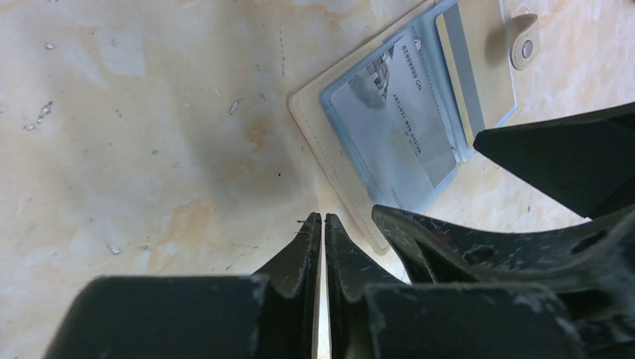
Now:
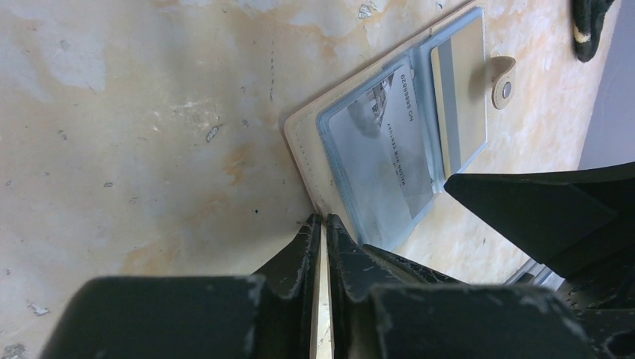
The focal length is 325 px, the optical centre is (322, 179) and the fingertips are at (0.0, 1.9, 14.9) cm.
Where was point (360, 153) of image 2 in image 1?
[367, 124]
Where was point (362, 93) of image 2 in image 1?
[362, 68]
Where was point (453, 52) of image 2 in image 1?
[462, 17]
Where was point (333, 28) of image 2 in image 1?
[336, 4]
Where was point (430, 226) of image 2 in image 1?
[461, 191]
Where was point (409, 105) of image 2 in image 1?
[415, 75]
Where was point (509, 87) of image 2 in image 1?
[530, 45]
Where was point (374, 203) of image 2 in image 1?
[388, 172]
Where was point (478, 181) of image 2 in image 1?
[507, 133]
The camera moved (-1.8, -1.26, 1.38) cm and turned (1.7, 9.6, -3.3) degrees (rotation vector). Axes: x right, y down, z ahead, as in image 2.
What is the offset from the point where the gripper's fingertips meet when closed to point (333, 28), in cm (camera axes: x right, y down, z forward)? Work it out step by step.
Match in image 1: (336, 4)
Lens distortion: small
With the camera's turn undone = (336, 4) rotated by (-1.7, -9.6, 3.3) degrees = (291, 15)
Parallax in x = 291 - 333 = -42 px
Pixels from centre = 291 - 322 = -31 px
Depth = (focal length · move right - pixels from centre · move ahead) / parallax = (325 · (-1.8) - (-31) · 1.38) / (-42) = (-585 - (-42.78)) / (-42) = -542.22 / (-42) = 12.9 cm
Right of the camera = (x - centre x) · depth / focal length = (333 - 322) · 12.9 / 325 = 0.4 cm
Down from the camera = (y - centre y) · depth / focal length = (28 - 179) · 12.9 / 325 = -6.0 cm
Offset = (right, down, depth) - fingertips = (0.4, -6.0, 12.9) - (0.0, 1.9, 14.9) = (0.4, -7.9, -2.0) cm
Would the fingertips close on that exact spot? no
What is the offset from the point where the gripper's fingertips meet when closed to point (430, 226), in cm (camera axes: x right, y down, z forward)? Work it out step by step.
Match in image 1: (461, 191)
Lens distortion: small
With the camera's turn undone = (461, 191) rotated by (-1.7, -9.6, 3.3) degrees = (399, 206)
Parallax in x = 399 - 430 = -31 px
Pixels from centre = 399 - 322 = 77 px
Depth = (focal length · move right - pixels from centre · move ahead) / parallax = (325 · (-1.8) - 77 · 1.38) / (-31) = (-585 - 106.26) / (-31) = -691.26 / (-31) = 22.3 cm
Right of the camera = (x - centre x) · depth / focal length = (430 - 322) · 22.3 / 325 = 7.4 cm
Down from the camera = (y - centre y) · depth / focal length = (226 - 179) · 22.3 / 325 = 3.2 cm
Offset = (right, down, depth) - fingertips = (7.4, 3.2, 22.3) - (0.0, 1.9, 14.9) = (7.4, 1.3, 7.4) cm
Would the fingertips close on that exact spot? no
